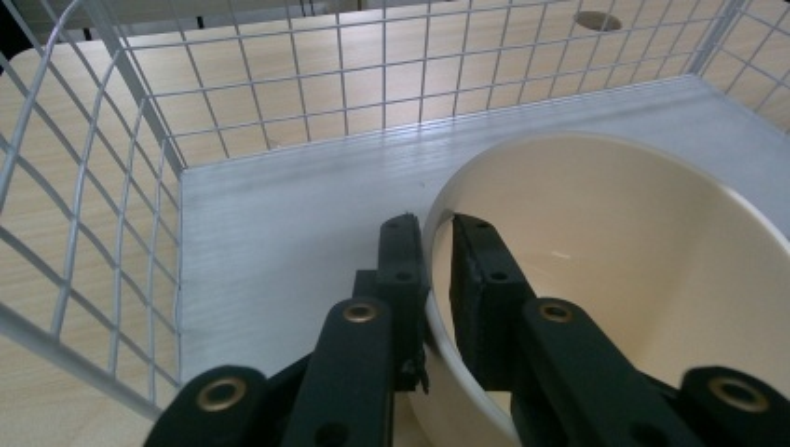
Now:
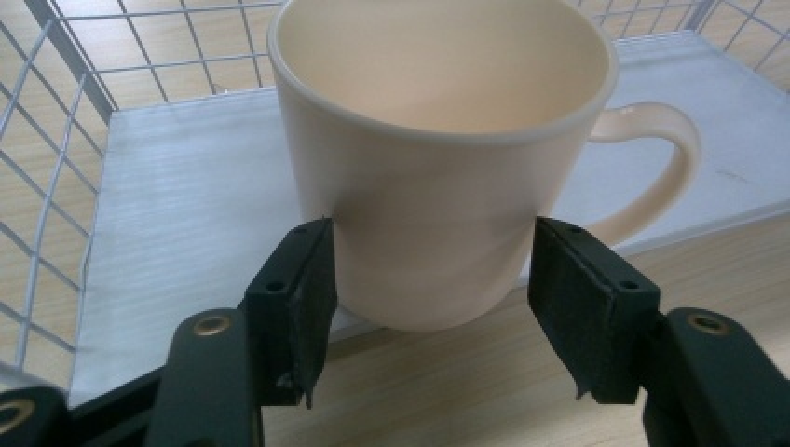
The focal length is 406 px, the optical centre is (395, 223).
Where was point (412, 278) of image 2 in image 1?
hidden
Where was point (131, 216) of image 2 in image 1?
[212, 265]
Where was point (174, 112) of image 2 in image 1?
[237, 167]
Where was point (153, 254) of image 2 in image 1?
[235, 298]
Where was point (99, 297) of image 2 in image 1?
[194, 338]
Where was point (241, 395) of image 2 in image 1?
on the gripper
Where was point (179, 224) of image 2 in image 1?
[254, 271]
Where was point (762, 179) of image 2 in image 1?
[767, 216]
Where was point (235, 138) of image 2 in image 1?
[293, 190]
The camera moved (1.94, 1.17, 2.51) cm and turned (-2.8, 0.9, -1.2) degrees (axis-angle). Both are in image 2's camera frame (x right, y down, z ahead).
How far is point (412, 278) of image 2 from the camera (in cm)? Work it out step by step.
Same point in image 1: hidden, so can't triangulate
Depth by eye ~ 10.5 cm
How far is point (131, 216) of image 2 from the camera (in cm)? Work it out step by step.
Same point in image 1: (212, 265)
Lens distortion: small
Without the rotation = (212, 265) rotated by (2.8, -0.9, 1.2) degrees = (204, 241)
Parallax in x = 204 - 131 = 73 px
Pixels from centre = 204 - 395 = -191 px
Depth = (focal length * move right - pixels from centre * move ahead) / parallax = (406 * 1.94 - (-191) * 2.51) / 73 = (787.64 - (-479.41)) / 73 = 1267.05 / 73 = 17.4 cm
